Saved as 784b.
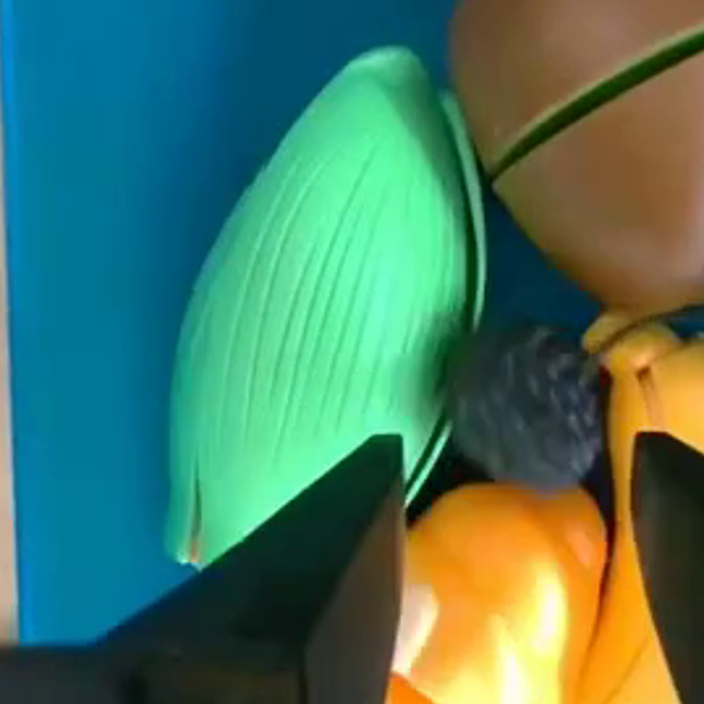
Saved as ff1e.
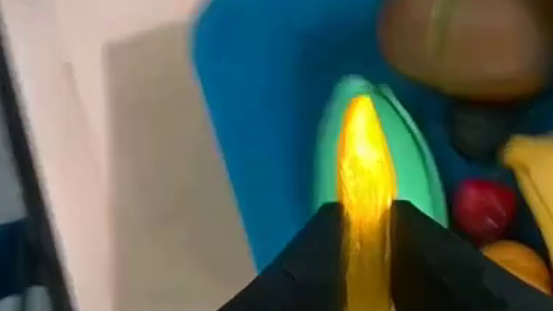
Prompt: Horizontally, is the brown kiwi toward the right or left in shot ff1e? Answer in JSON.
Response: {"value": "right"}

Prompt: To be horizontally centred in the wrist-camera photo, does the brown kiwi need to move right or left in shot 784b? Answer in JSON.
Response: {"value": "left"}

